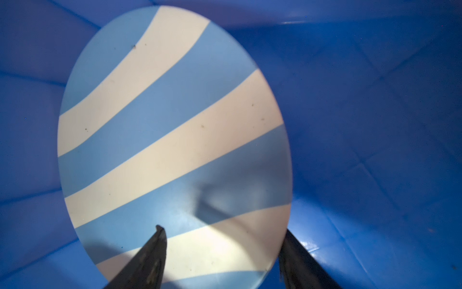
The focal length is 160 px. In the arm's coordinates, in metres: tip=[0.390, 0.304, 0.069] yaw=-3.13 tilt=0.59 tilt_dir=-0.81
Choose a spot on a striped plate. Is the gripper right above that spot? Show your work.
Striped plate: at (174, 153)
Going straight down, the gripper lands at: (224, 229)
Error right in the picture ≈ -0.035 m
Error up in the picture ≈ 0.044 m
Picture right, in the arm's axes = (cos(yaw), sin(yaw)) = (cos(-3.13), sin(-3.13)) = (-1.000, -0.012)
Picture up, in the arm's axes = (-sin(yaw), cos(yaw)) = (0.012, -1.000)
Move = error right × picture right + error up × picture up = -0.035 × (-1.000, -0.012) + 0.044 × (0.012, -1.000) = (0.036, -0.044) m
New position = tip + move = (0.390, 0.304) + (0.036, -0.044) = (0.426, 0.260) m
Distance to move = √(0.036² + (-0.044)²) = 0.057 m
Lined up (within 0.02 m)? 0.057 ≥ 0.02, so no
